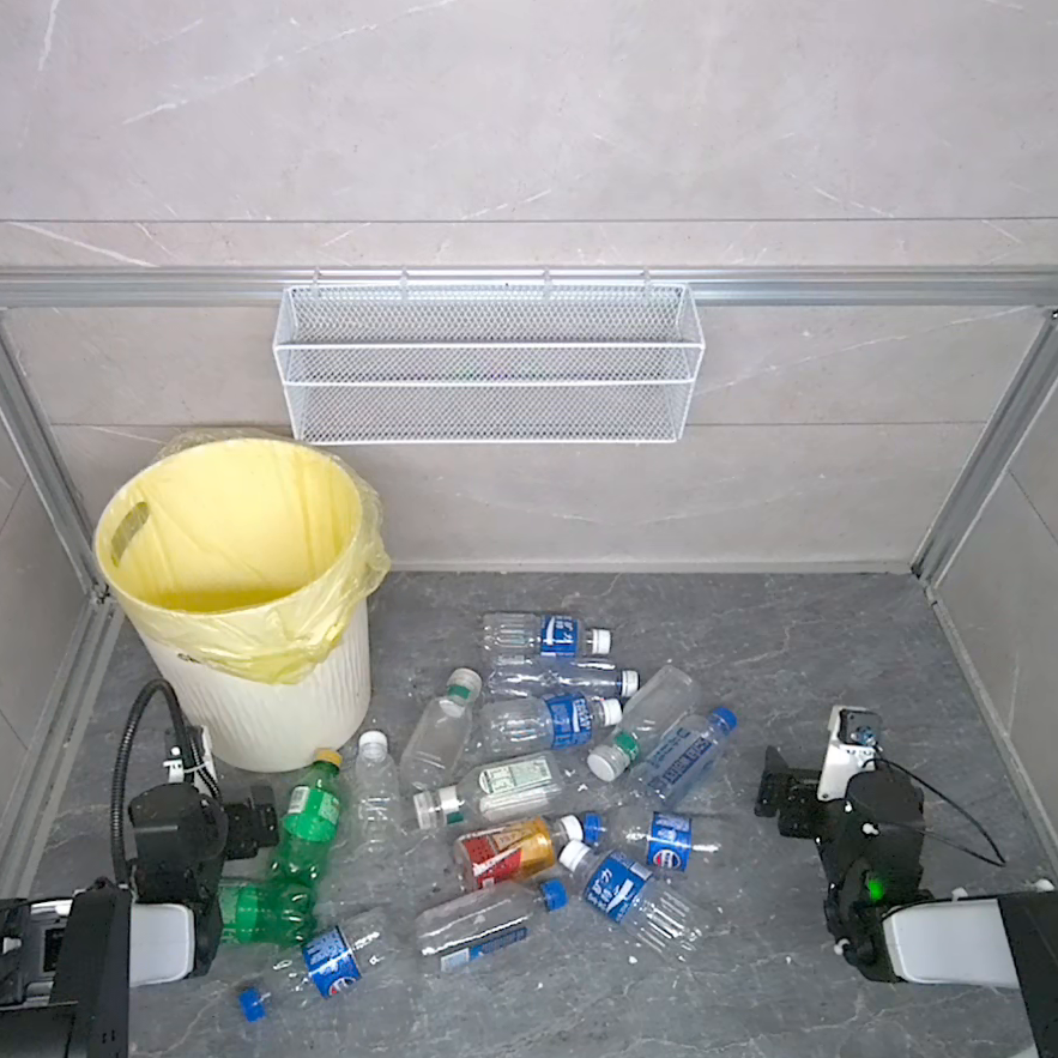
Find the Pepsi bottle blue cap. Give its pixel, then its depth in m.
(331, 961), 0.827 m
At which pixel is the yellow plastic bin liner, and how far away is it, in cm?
(255, 555), 103.3 cm
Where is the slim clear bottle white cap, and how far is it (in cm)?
(381, 830), 97.3 cm
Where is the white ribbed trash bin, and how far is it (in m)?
(237, 718), 0.925 m
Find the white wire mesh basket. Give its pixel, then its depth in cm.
(556, 385), 95.2 cm
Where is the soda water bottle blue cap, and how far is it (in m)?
(690, 747), 0.982 m
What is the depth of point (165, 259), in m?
0.923
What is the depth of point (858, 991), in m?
0.866
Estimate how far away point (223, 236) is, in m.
0.906
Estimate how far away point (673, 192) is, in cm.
87.1
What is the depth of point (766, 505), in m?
1.186
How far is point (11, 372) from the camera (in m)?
1.001
